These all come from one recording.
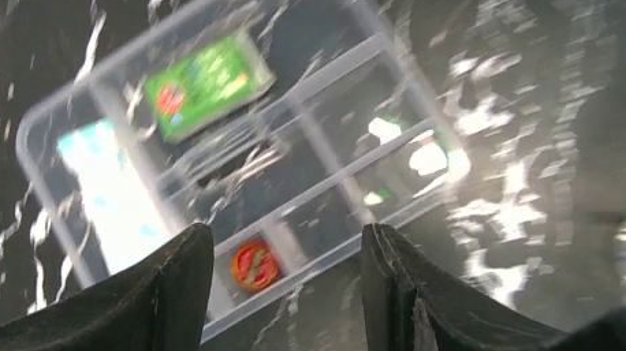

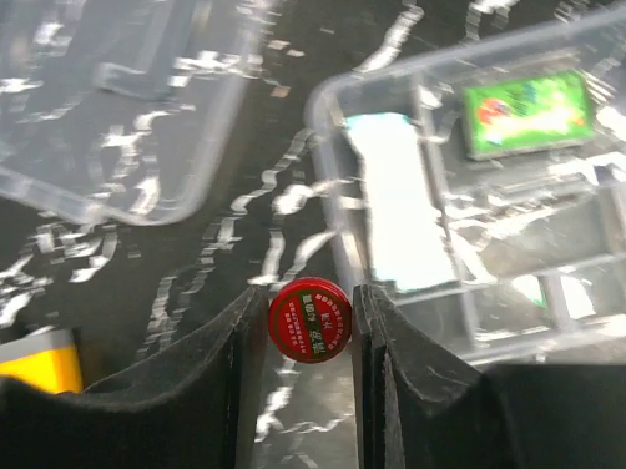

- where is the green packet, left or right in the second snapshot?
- Right
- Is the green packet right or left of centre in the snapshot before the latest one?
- Left
